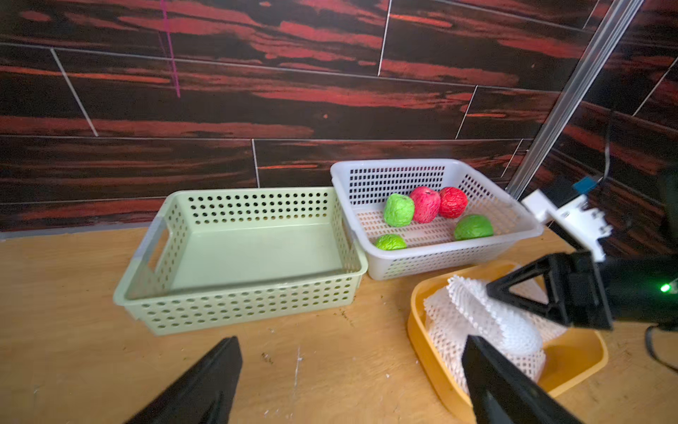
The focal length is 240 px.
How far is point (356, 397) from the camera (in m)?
0.288
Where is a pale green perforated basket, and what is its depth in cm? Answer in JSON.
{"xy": [235, 308], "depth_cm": 30.1}
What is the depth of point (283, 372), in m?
0.297
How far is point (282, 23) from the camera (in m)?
0.344
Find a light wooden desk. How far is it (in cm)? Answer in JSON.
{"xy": [73, 348], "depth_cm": 28.8}
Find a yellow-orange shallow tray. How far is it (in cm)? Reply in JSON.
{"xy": [417, 330], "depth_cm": 30.3}
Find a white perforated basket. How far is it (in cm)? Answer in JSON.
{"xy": [440, 263], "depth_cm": 42.0}
